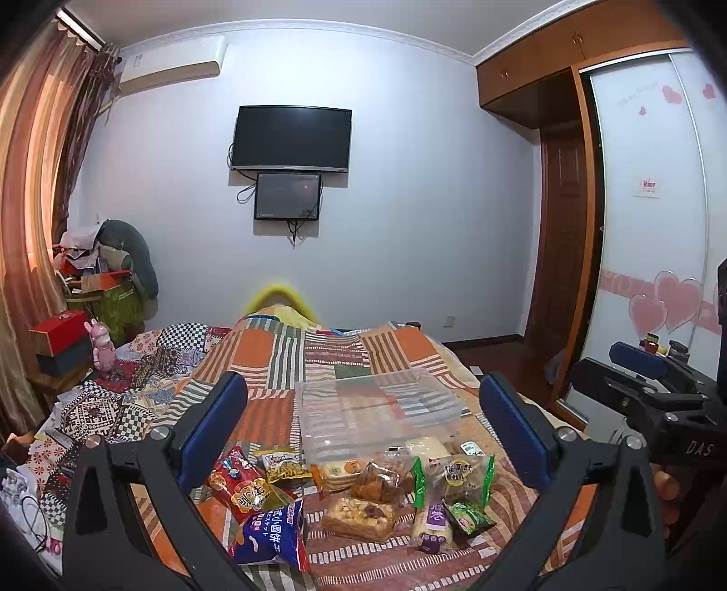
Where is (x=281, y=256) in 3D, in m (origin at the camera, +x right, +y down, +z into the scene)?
(-0.520, -0.235, 1.679)

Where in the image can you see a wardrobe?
[654,227]

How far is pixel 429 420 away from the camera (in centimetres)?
45.9

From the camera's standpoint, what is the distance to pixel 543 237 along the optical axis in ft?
6.684

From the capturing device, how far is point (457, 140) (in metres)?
1.790

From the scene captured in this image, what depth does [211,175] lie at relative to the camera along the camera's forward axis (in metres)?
1.435

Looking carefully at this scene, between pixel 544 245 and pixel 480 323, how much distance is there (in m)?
0.901

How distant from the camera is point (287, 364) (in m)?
0.767

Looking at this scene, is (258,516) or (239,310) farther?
(239,310)

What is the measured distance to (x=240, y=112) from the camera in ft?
4.326

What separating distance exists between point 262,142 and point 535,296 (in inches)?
96.07

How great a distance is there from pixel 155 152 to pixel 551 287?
3.149 meters

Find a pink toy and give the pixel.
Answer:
[102,346]

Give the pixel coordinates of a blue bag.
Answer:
(273, 532)

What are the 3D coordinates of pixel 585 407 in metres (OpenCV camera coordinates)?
(1.171, 0.599, 1.050)

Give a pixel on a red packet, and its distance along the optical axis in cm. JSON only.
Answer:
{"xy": [236, 482], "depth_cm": 27.8}

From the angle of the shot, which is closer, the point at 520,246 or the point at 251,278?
the point at 251,278

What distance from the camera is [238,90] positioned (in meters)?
1.328

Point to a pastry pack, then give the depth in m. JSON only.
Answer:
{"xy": [359, 516], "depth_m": 0.234}

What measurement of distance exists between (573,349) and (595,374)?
1.443 m

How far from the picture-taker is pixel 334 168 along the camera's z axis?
1.567m

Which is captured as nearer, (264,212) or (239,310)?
(264,212)

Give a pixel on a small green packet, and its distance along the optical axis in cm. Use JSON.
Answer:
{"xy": [468, 518], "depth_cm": 20.8}
